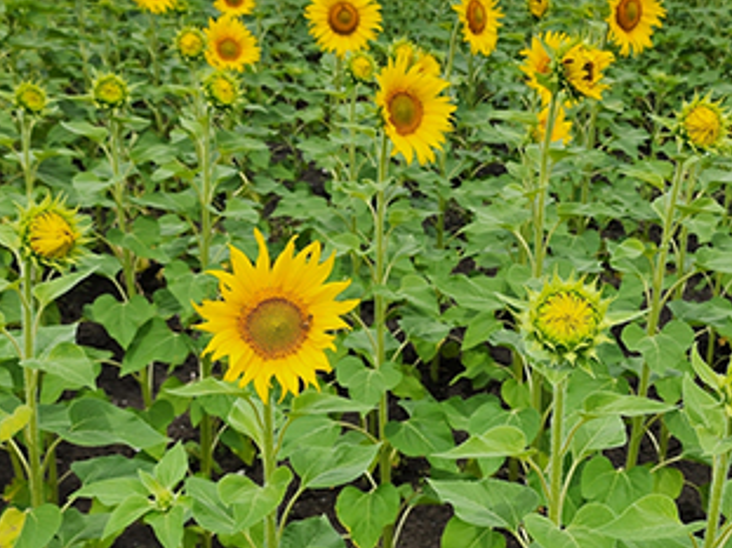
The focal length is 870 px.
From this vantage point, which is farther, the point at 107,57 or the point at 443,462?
the point at 107,57

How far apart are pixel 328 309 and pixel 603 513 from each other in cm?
69

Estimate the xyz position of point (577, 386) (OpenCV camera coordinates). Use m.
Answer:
(0.59, 0.32, 2.40)

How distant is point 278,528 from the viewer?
203cm

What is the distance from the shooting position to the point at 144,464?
7.94 feet

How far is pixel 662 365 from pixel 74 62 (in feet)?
17.0

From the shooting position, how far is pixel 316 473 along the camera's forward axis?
1.97 meters

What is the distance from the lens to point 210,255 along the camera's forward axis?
325 cm

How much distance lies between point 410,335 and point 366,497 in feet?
2.28

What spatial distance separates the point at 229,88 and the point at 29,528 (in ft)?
5.84

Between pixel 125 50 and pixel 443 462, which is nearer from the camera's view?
pixel 443 462

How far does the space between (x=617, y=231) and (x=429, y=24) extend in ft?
11.2

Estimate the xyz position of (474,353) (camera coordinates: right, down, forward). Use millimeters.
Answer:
(402, 295, 3186)

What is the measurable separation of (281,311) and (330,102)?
4.43m

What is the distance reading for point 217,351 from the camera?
69.2 inches

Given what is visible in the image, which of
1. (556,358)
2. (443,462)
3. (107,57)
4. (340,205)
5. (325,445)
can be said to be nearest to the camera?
(556,358)

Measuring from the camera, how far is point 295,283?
72.0 inches

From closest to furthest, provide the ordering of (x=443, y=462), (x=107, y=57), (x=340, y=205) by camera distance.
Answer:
(x=443, y=462)
(x=340, y=205)
(x=107, y=57)

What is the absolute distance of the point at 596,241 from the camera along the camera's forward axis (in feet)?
11.3

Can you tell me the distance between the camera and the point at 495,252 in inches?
132

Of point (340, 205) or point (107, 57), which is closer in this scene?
point (340, 205)

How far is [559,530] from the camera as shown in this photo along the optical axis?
60.6 inches

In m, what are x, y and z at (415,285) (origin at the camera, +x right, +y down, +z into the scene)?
(0.17, 0.04, 2.88)
